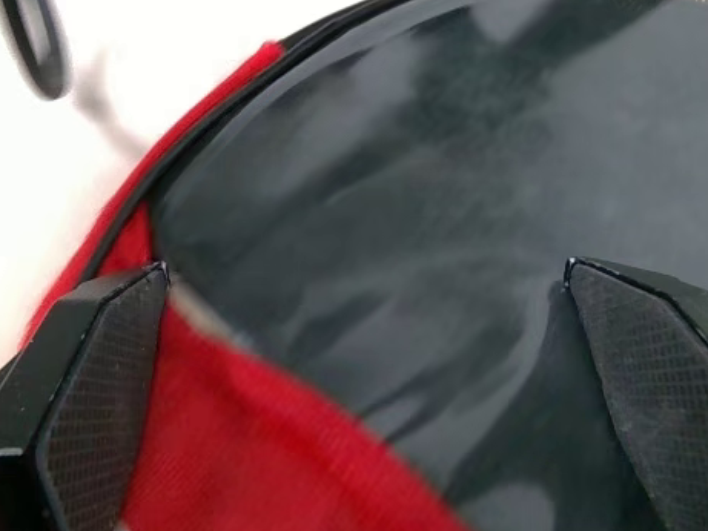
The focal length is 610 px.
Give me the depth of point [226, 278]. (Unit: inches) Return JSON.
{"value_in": 4.1}
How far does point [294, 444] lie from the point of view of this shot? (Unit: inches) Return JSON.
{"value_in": 3.6}
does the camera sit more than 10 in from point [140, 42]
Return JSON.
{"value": false}
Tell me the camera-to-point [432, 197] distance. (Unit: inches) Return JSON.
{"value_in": 4.4}
